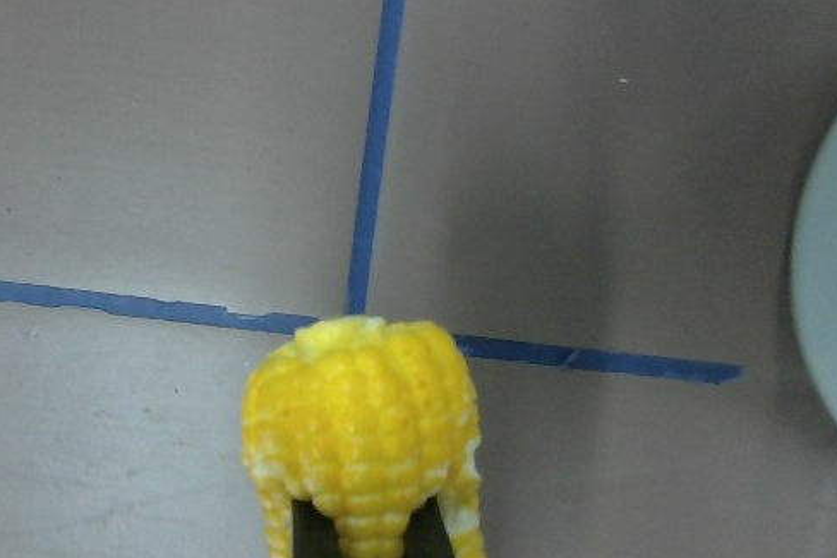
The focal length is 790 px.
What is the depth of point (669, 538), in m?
0.413
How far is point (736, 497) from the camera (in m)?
0.409
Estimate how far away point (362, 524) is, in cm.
15.0
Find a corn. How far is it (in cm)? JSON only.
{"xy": [359, 409], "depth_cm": 15.2}
